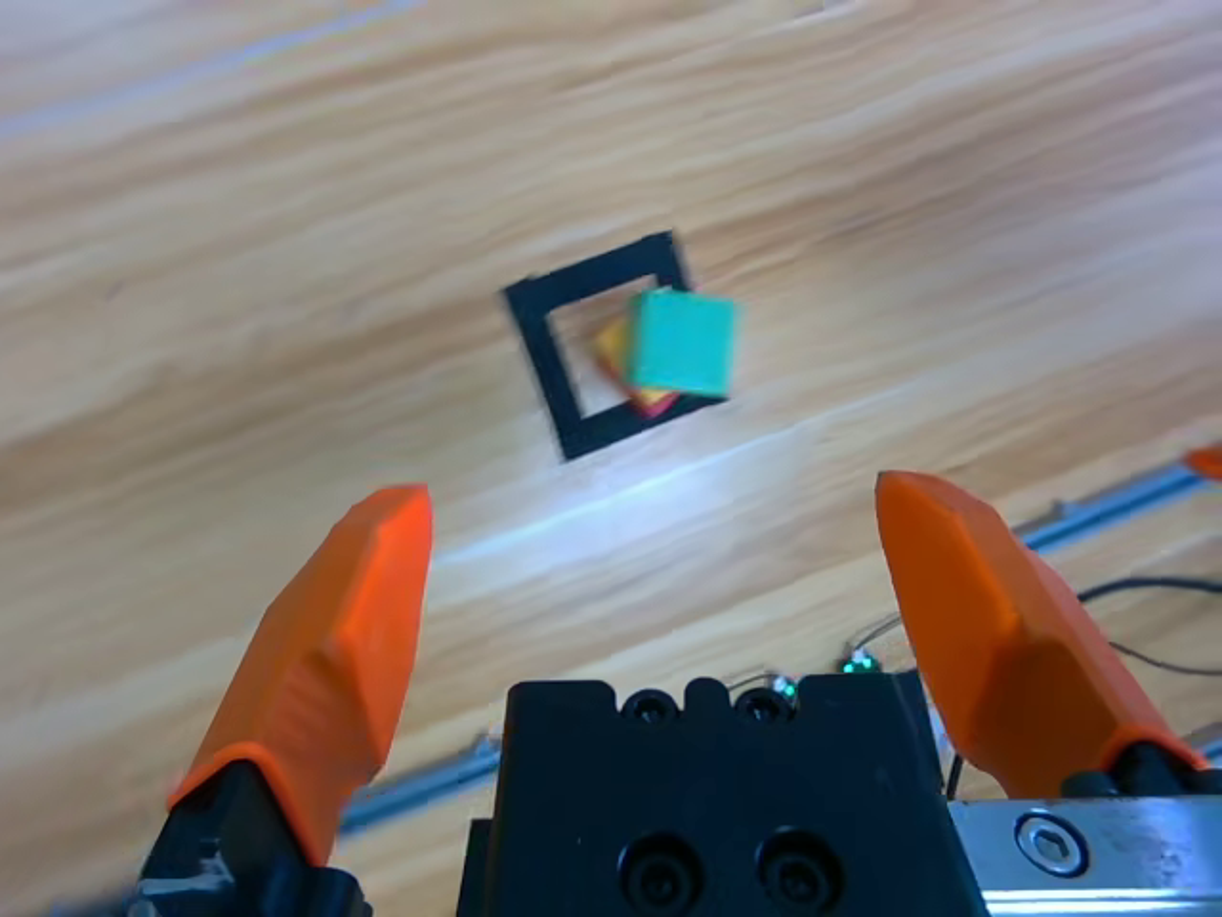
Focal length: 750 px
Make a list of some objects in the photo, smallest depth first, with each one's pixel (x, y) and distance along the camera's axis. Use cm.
green cube: [682, 341]; 31.3 cm
black square frame: [531, 300]; 41.6 cm
blue metal rail: [1064, 524]; 47.0 cm

